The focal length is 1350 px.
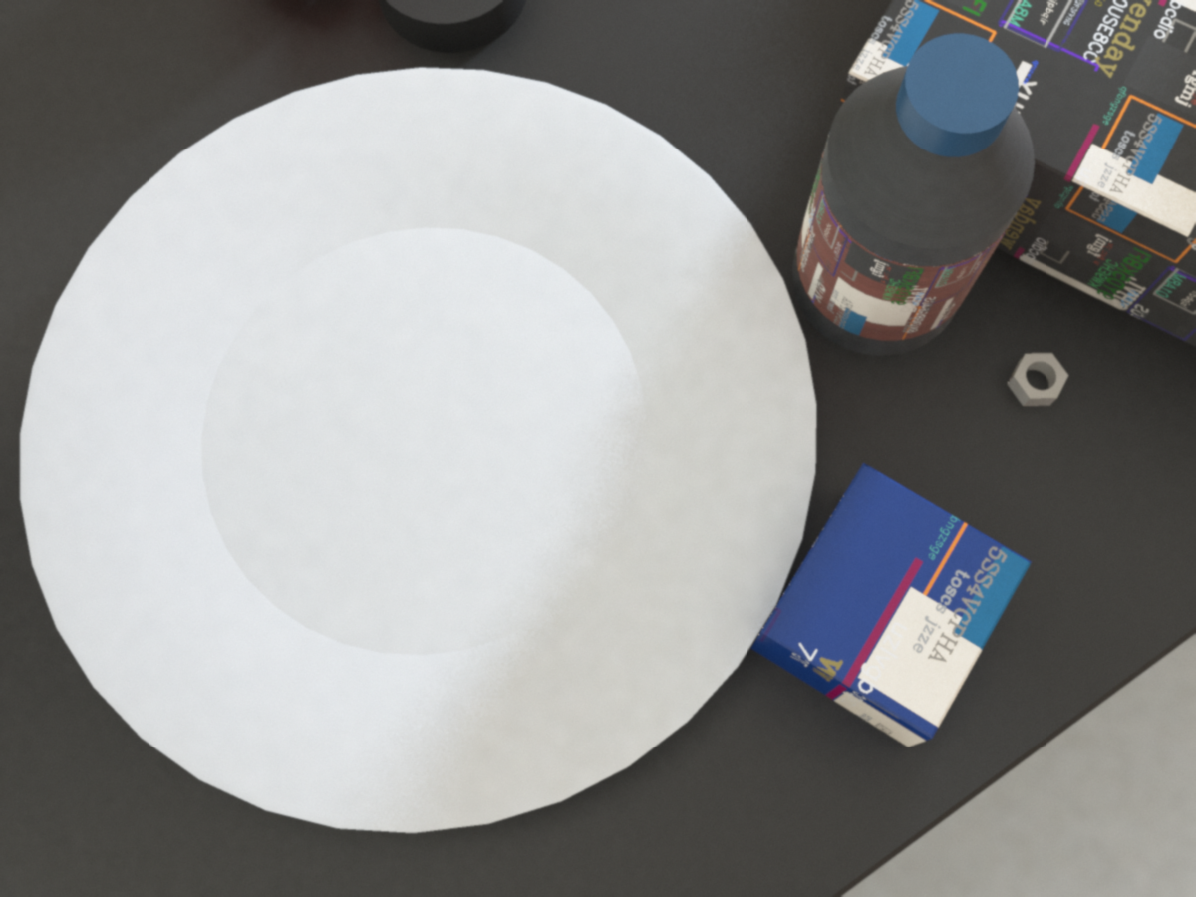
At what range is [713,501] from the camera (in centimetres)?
44.6

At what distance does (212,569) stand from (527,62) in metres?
0.220

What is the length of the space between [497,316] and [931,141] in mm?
172

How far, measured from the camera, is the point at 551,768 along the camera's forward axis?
41.8 centimetres

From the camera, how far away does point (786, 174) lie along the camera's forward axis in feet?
1.614

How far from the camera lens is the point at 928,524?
16.40 inches

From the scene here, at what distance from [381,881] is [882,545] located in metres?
0.189

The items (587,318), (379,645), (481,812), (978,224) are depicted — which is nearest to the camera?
(978,224)

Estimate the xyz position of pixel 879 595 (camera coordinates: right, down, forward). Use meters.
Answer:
(0.086, 0.045, 0.411)

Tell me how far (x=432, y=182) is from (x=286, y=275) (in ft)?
0.202

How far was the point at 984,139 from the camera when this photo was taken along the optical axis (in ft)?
1.179

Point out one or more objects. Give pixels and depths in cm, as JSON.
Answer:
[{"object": "box", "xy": [891, 607], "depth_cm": 41.0}, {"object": "plate", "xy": [418, 449], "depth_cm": 46.1}]

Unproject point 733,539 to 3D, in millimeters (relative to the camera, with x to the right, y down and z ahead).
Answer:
(44, 30, 440)

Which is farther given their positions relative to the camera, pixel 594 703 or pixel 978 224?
pixel 594 703

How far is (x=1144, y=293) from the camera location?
457mm

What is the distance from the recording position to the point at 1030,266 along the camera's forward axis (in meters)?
0.480

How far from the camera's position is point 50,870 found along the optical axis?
16.88 inches

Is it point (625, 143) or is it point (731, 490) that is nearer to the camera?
point (731, 490)
